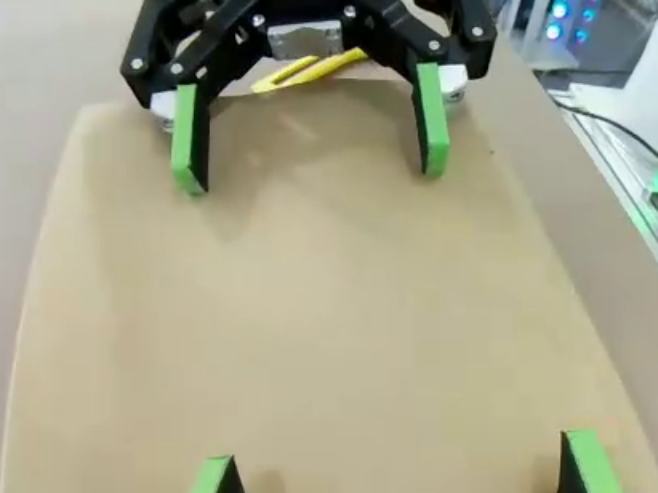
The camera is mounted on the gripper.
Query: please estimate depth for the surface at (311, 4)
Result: Approximately 23.0cm.
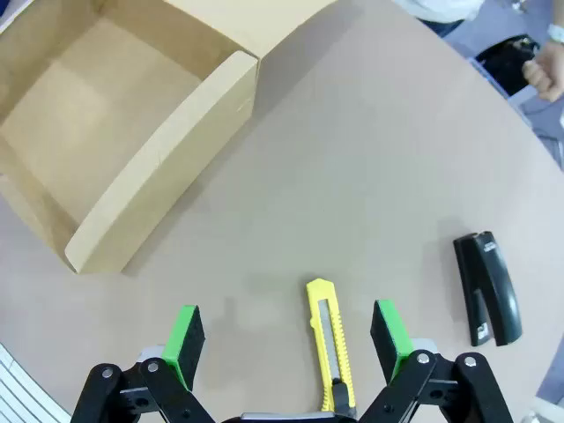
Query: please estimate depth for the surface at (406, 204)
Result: Approximately 28.9cm.
